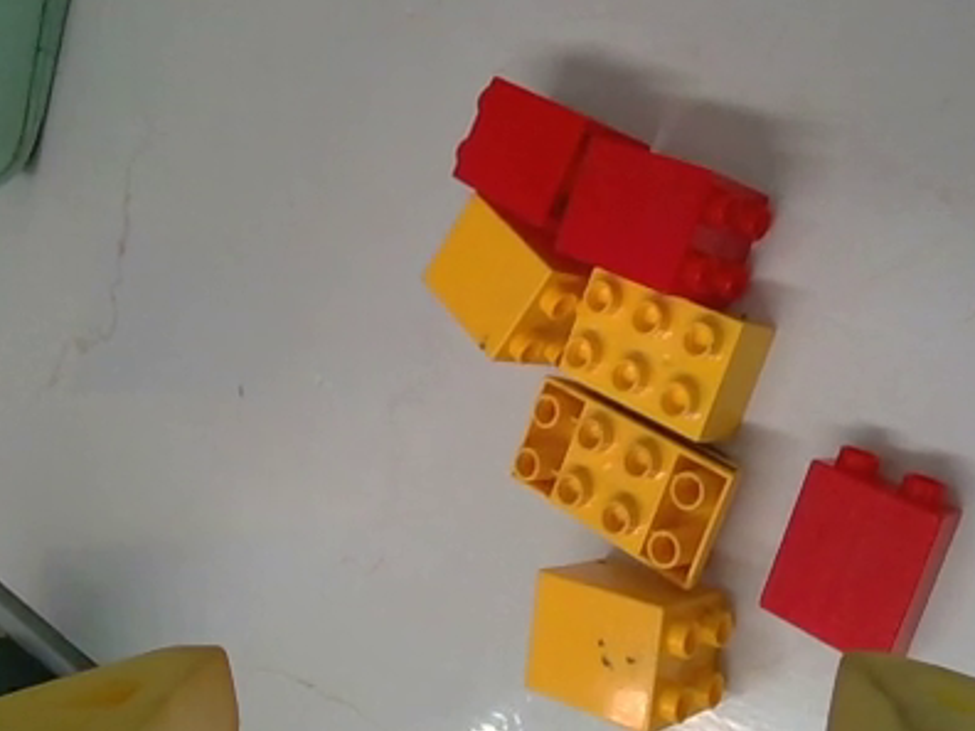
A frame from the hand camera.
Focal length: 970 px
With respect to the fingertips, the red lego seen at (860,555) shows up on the right side of the frame.
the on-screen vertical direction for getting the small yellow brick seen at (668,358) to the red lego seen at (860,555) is down
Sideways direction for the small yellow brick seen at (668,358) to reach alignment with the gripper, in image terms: left.
